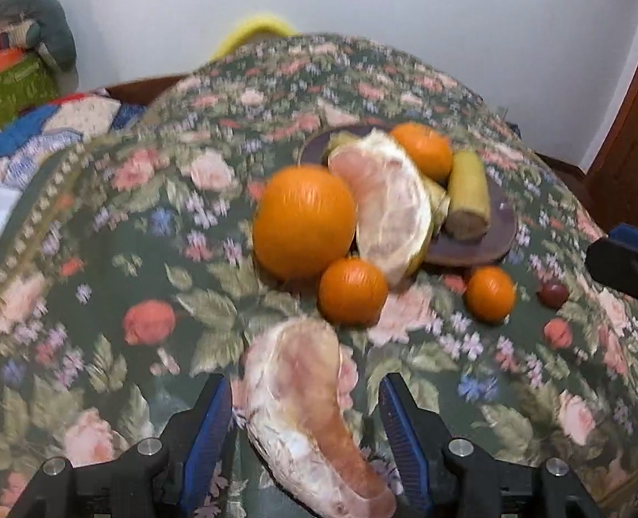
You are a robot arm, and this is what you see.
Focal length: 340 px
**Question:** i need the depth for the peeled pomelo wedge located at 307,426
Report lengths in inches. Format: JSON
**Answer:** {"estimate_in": 4.8}

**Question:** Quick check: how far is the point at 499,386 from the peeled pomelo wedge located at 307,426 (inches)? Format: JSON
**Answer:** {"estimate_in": 4.4}

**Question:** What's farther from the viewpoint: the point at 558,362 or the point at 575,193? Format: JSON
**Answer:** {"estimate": "point at 575,193"}

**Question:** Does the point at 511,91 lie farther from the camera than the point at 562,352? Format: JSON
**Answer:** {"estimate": true}

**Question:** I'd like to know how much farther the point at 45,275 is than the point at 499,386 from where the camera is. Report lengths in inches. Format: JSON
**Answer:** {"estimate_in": 1.0}

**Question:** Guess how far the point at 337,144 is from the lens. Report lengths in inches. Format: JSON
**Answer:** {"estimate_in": 10.3}

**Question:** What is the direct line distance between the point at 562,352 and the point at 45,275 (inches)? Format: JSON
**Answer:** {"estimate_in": 14.5}

